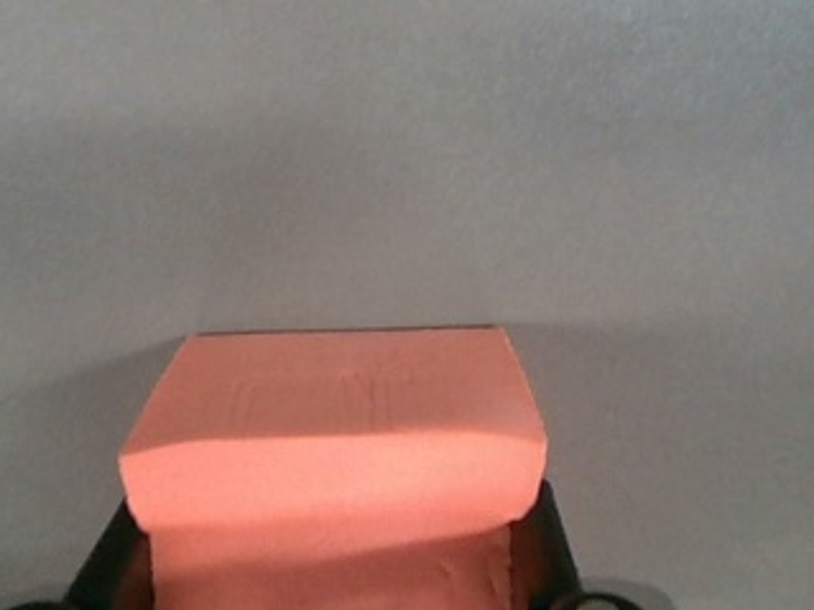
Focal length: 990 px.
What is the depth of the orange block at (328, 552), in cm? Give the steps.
Actual size ≈ 5.1 cm
Endpoints: (151, 552), (509, 552)
Size in the image = 509 - 151 = 358 px
Distance from the camera = focal length · actual size / size in the image = 990 · 5.1 / 358 = 14.1 cm
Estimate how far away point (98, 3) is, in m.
0.19
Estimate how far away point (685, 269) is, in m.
0.20
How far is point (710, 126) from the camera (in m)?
0.20
